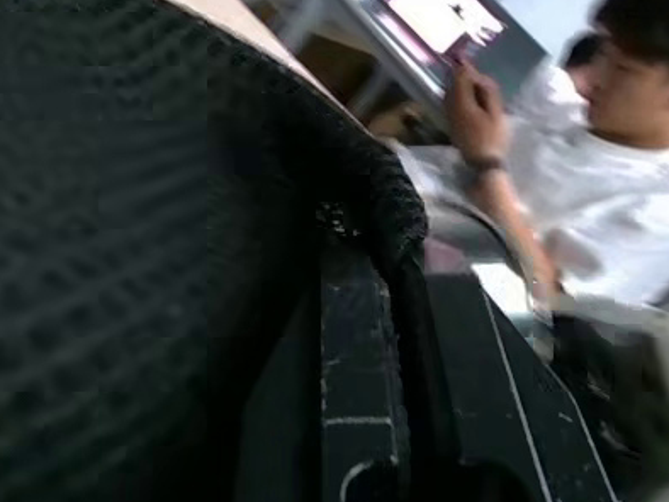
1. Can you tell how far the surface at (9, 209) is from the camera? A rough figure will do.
Estimated at 7 centimetres.
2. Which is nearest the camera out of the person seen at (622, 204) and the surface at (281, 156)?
That would be the surface at (281, 156).
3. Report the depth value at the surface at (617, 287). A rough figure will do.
That's 92 centimetres.
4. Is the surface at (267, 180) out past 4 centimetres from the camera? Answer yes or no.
Yes
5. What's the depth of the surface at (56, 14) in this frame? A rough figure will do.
It's roughly 9 centimetres from the lens.
